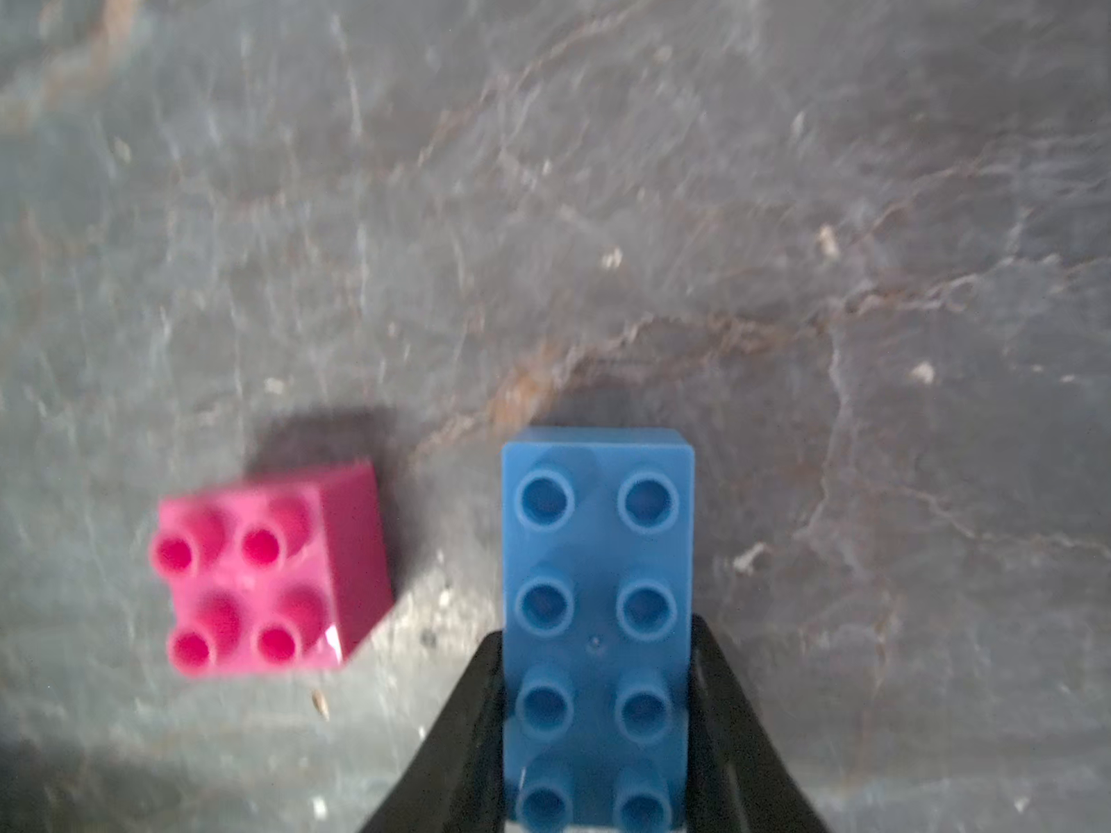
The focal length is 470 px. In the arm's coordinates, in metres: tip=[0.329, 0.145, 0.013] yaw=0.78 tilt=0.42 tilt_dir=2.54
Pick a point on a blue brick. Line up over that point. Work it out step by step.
Blue brick: at (598, 547)
Where the gripper would land: (588, 669)
Gap right in the picture ≈ 0.003 m
Gap up in the picture ≈ 0.030 m
Picture right, in the arm's axes = (cos(yaw), sin(yaw)) = (cos(0.78), sin(0.78)) = (0.711, 0.703)
Picture up, in the arm's axes = (-sin(yaw), cos(yaw)) = (-0.703, 0.711)
Move = gap right * picture right + gap up * picture up = 0.003 * (0.711, 0.703) + 0.030 * (-0.703, 0.711) = (-0.019, 0.023) m
Target = tip + move = (0.329, 0.145) + (-0.019, 0.023) = (0.310, 0.168) m
Length of the move = sqrt((-0.019)^2 + 0.023^2) = 0.030 m
Lined up to begin with (within 0.02 m)? 0.030 >= 0.02, so no
